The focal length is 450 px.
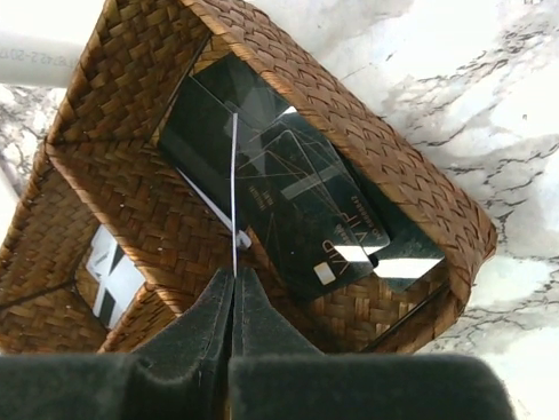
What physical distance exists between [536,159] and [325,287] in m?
0.118

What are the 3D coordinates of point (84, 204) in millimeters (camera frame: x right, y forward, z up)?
(-131, 294, 4)

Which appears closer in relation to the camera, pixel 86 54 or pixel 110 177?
pixel 86 54

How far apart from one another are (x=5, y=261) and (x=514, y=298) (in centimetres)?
28.9

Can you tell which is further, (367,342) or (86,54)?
(367,342)

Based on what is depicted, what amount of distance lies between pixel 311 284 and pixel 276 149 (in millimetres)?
77

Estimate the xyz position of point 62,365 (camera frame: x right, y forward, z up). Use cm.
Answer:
(-1.6, 3.2, -1.2)

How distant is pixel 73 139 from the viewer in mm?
236

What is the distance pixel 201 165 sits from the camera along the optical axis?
0.273 metres

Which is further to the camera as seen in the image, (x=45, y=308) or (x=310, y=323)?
(x=45, y=308)

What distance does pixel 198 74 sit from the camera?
26.1cm

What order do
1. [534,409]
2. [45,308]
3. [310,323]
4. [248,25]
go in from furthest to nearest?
[45,308], [310,323], [534,409], [248,25]

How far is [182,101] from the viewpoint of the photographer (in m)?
0.271

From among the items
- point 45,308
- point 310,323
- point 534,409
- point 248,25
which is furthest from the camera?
point 45,308

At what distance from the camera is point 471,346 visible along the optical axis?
0.729 ft

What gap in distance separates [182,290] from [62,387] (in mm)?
183

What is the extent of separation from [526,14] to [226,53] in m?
0.145

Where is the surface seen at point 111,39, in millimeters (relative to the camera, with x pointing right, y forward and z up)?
(-79, 206, 80)

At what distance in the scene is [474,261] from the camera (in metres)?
0.157

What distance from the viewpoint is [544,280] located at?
0.203m

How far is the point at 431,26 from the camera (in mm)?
207

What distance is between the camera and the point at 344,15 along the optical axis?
22.4 centimetres
